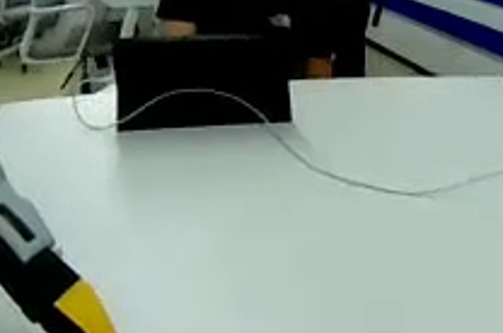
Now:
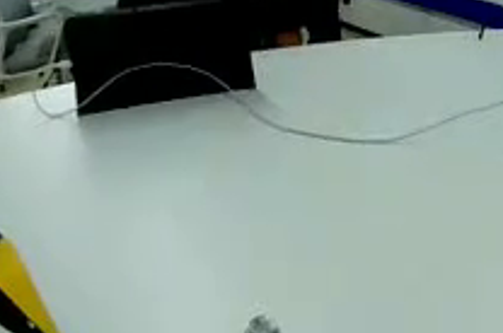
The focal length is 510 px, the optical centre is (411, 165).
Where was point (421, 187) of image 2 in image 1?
[447, 244]
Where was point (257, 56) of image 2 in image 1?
[294, 88]
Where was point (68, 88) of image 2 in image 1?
[108, 99]
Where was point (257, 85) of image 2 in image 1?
[293, 120]
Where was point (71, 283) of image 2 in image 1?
[118, 309]
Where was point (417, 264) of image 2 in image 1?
[439, 321]
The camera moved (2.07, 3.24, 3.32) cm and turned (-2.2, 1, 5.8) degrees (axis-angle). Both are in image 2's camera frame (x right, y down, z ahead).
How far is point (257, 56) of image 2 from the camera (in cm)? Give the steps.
In image 1: (294, 88)
Lens distortion: too large to triangulate
Depth by eye ≈ 73.4 cm
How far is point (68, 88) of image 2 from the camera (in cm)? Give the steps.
In image 1: (108, 99)
Lens distortion: too large to triangulate
Depth by eye ≈ 58.9 cm
